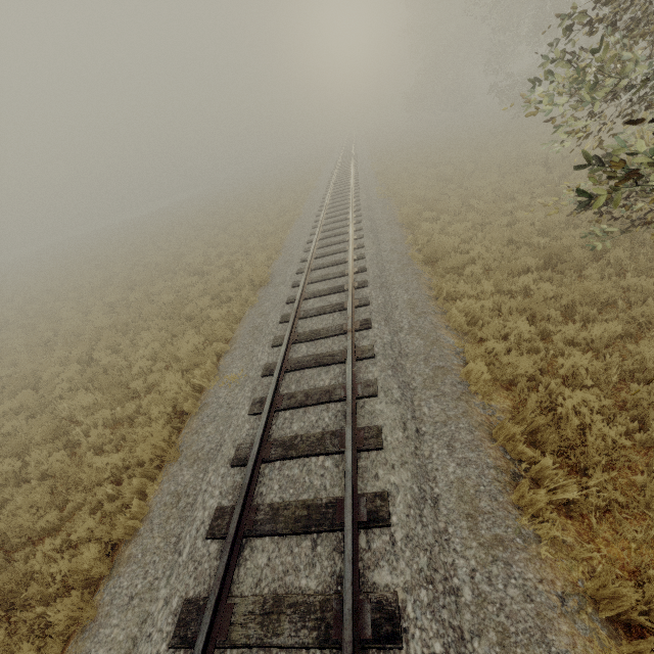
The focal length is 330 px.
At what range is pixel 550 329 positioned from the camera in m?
6.69

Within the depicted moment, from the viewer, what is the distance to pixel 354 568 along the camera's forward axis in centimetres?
362

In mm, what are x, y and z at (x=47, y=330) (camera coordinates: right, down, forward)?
(-12720, 163, 14883)

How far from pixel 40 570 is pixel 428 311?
343 inches

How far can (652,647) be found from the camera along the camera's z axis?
9.52ft

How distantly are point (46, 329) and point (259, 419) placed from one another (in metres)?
14.8

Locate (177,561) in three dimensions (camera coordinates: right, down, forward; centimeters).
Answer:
(-200, 313, 437)

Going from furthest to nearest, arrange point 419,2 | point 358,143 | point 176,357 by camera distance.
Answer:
point 358,143
point 419,2
point 176,357

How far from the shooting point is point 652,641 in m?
2.94

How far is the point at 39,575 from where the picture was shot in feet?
16.5

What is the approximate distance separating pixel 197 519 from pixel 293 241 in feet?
42.6

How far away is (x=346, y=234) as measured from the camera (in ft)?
45.6

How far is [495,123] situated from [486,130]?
14.2 feet

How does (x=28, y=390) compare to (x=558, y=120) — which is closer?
(x=28, y=390)

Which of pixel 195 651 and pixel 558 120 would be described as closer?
pixel 195 651

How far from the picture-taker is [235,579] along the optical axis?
393 cm

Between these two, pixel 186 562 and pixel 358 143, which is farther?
pixel 358 143

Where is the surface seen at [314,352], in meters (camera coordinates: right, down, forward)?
(-0.29, 0.57, 7.41)

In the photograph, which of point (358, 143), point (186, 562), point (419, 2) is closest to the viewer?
point (186, 562)

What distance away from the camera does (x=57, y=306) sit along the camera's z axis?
1808 cm
